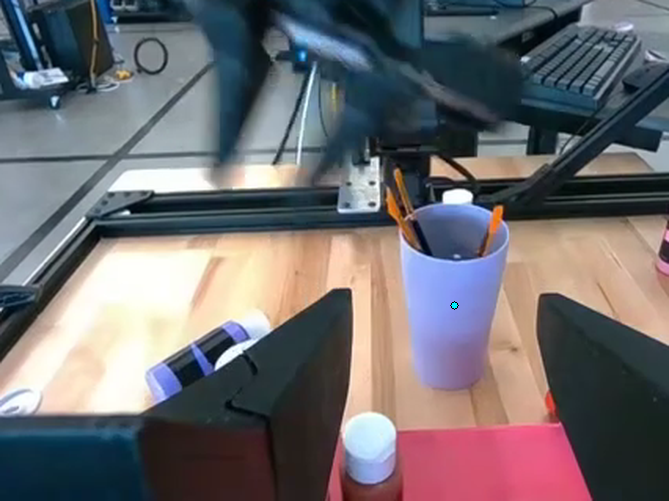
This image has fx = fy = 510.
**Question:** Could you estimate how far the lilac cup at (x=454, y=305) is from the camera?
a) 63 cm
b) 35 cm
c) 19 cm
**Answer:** b

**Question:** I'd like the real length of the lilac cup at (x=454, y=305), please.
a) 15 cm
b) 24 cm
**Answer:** a

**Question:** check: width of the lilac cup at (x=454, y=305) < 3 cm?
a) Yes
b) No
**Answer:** b

